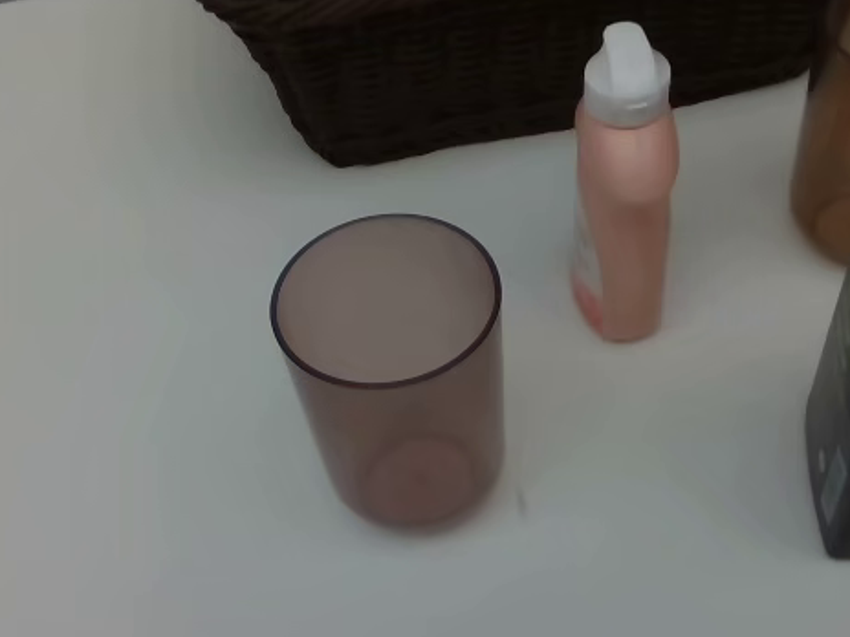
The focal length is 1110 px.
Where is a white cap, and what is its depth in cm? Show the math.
Position in the image: (629, 75)
Edges: (585, 75), (669, 75)
Size in the image = 669 - 585 = 84 px
Physical size ~ 2.7 cm
Depth = focal length * physical size / size in the image = 1110 * 2.7 / 84 = 35.7 cm
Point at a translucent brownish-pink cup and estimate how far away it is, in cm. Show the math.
Position in the image: (387, 302)
Edges: (291, 372), (501, 369)
Size in the image = sqrt((501 - 291)**2 + (372 - 369)**2) = 210 px
Physical size ~ 6.8 cm
Depth = focal length * physical size / size in the image = 1110 * 6.8 / 210 = 35.9 cm
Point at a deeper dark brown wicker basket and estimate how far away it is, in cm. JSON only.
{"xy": [392, 66], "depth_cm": 46.7}
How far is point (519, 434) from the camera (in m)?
0.434
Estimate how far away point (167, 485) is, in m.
0.427
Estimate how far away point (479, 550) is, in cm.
40.6
